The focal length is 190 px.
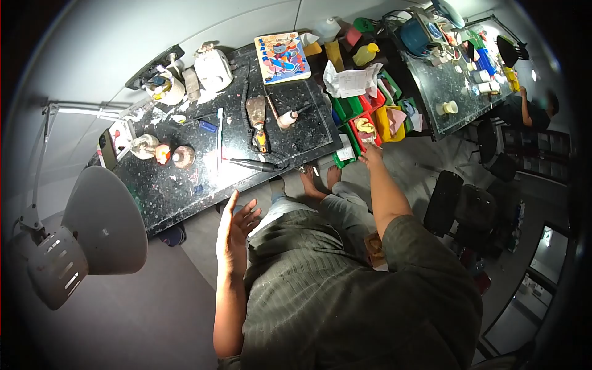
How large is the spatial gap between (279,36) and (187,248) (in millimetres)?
1576

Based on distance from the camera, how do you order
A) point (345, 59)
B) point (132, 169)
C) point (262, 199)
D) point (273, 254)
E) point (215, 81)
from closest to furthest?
point (273, 254) < point (215, 81) < point (132, 169) < point (345, 59) < point (262, 199)

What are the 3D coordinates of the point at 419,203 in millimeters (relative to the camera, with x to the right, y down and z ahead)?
(1238, 84, 1552)

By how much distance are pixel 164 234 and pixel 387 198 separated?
124.4 cm

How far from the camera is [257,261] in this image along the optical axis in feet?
1.335

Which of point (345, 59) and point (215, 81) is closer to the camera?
point (215, 81)

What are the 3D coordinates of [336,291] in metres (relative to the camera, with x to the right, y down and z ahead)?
(0.064, 0.141, 0.247)

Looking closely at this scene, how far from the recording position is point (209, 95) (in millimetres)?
535

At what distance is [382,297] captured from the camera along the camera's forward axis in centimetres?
20.1

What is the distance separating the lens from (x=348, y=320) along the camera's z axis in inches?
7.62

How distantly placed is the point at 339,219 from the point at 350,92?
0.588m

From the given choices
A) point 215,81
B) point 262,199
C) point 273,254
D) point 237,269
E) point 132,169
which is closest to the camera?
point 237,269

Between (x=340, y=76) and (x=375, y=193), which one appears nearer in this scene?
(x=375, y=193)

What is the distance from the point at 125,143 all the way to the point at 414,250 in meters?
0.861

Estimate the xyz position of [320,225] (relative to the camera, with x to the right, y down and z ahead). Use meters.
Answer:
(0.075, 0.083, 0.506)

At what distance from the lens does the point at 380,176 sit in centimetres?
53.7

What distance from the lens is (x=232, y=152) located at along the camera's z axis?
23.28 inches

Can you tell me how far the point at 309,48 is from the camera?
1.941ft

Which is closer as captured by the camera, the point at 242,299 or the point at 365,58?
the point at 242,299

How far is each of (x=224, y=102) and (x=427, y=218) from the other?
1.384m

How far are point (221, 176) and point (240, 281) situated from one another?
0.378m

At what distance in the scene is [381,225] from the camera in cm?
41.7

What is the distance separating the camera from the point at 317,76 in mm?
685
